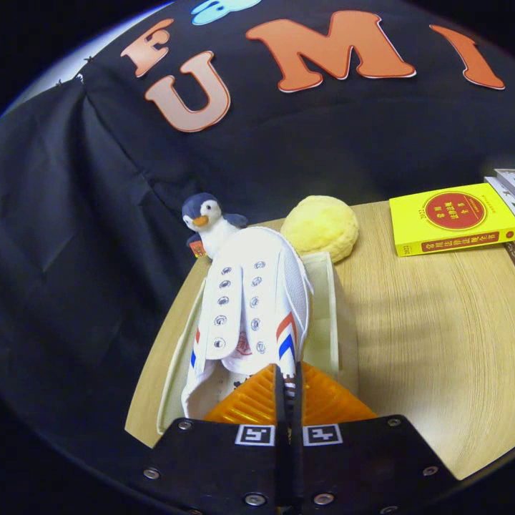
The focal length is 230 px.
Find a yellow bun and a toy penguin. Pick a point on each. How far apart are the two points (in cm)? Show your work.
Yellow bun: at (321, 226), depth ≈ 40.6 cm
Toy penguin: at (209, 222), depth ≈ 50.4 cm
Offset in the image plane ≈ 24.1 cm
Depth offset = 50.4 - 40.6 = 9.8 cm
Straight-line distance = √(offset in the image plane² + depth offset²) = √(24.1² + 9.8²) = 26.0 cm
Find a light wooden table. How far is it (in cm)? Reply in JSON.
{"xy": [466, 337], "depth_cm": 25.9}
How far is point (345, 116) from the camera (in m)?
0.46
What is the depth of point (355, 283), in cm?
42.1
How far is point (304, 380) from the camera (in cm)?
11.4
